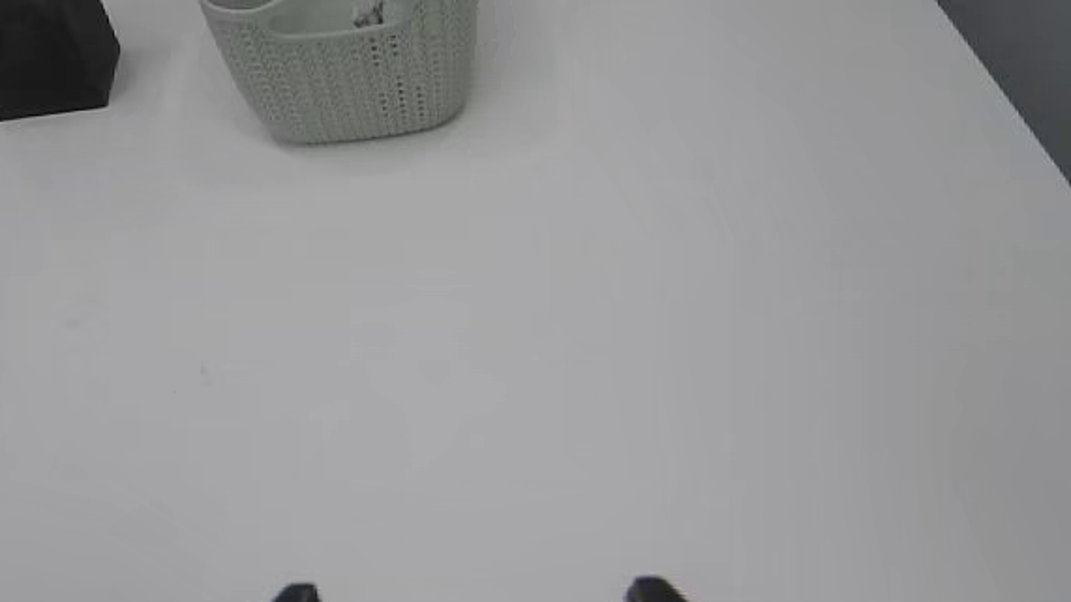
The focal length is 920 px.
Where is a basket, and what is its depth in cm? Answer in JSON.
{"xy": [323, 79], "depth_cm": 50.5}
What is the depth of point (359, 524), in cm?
38.9
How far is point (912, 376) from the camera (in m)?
0.410
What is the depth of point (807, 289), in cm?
44.6
